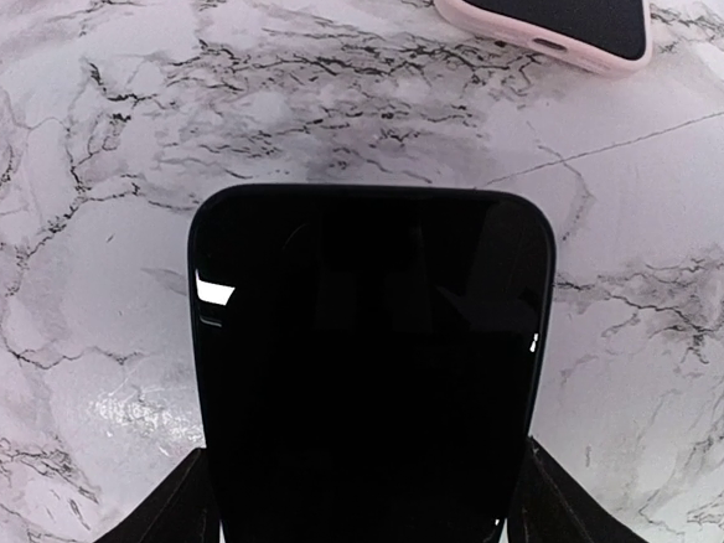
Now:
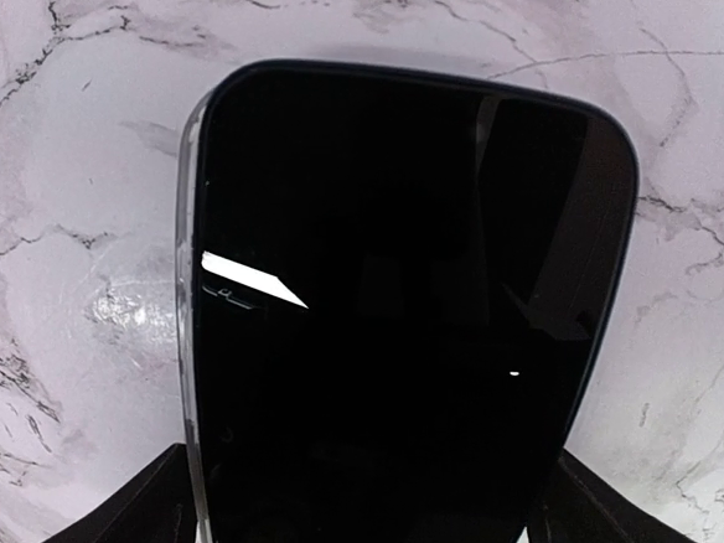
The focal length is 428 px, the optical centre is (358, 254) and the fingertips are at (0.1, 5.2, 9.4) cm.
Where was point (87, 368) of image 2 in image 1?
[123, 458]
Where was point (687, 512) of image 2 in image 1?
[660, 535]
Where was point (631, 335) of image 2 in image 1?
[559, 394]
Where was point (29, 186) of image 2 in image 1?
[67, 315]
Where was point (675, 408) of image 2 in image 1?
[618, 447]
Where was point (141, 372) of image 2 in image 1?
[169, 458]
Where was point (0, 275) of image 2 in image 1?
[45, 385]
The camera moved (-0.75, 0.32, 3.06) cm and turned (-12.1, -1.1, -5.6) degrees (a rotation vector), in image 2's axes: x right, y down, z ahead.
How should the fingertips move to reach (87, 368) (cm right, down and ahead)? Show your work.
Match in image 1: (123, 458)
Lens distortion: too large to triangulate
Depth ≈ 9.0 cm
Right of the camera ≈ -6.8 cm
Down from the camera ≈ 2.9 cm
From the fingertips = (right, down, depth) − fingertips = (-6.8, 2.9, 9.0) − (0.1, 5.2, 9.4) = (-6.9, -2.3, -0.4) cm
Between the fingers? no
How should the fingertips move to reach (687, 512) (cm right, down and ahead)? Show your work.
Match in image 1: (660, 535)
Lens distortion: too large to triangulate
Depth ≈ 10.3 cm
Right of the camera ≈ 12.0 cm
Down from the camera ≈ 9.4 cm
From the fingertips = (right, down, depth) − fingertips = (12.0, 9.4, 10.3) − (0.1, 5.2, 9.4) = (11.9, 4.2, 0.9) cm
Between the fingers? no
